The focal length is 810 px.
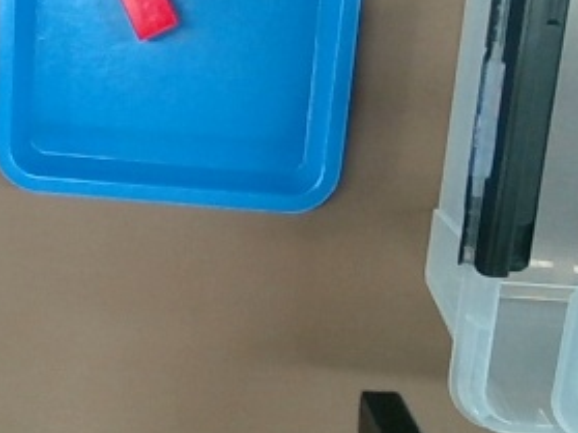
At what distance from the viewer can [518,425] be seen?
0.526 meters

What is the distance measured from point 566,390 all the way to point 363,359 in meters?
0.222

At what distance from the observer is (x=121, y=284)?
2.146ft

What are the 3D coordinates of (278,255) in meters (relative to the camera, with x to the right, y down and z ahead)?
(-0.010, 0.031, 0.661)

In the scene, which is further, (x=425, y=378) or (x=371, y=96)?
(x=425, y=378)

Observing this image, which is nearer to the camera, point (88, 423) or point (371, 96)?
point (371, 96)

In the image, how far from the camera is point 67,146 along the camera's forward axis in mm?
616

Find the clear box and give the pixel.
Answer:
(498,334)

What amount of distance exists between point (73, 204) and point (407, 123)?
0.889ft

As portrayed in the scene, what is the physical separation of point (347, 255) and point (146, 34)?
24.2cm

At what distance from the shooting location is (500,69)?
47.0 centimetres

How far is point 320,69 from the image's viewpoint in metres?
0.612

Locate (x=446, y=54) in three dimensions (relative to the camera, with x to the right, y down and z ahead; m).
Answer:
(0.119, -0.125, 0.630)

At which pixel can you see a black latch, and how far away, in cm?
(523, 117), 46.8 cm

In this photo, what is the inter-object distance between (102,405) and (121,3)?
0.337 m

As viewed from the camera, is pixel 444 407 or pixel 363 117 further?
pixel 444 407

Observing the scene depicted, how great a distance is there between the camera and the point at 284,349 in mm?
686

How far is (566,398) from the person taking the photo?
0.499 meters

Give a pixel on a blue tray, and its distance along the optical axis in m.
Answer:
[7, 3], 0.558 m

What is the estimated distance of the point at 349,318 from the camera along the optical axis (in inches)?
26.91
